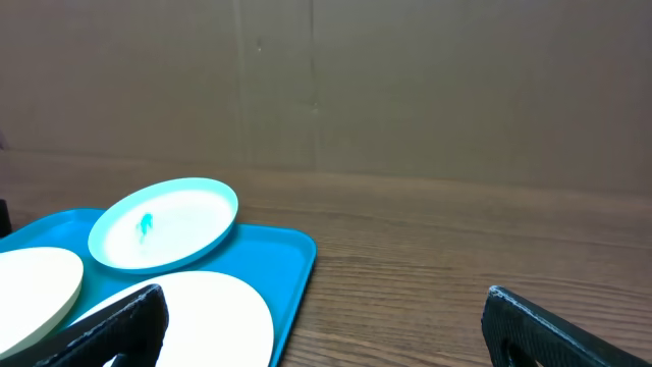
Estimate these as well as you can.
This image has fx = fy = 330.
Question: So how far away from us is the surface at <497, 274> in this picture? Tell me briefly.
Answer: The z-distance from the camera to the surface at <497, 274> is 37.2 cm.

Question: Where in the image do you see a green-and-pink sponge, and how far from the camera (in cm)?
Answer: No green-and-pink sponge in view, so I can't say.

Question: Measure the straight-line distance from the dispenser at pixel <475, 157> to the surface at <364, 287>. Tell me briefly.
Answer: I can't tell, because I don't see any dispenser.

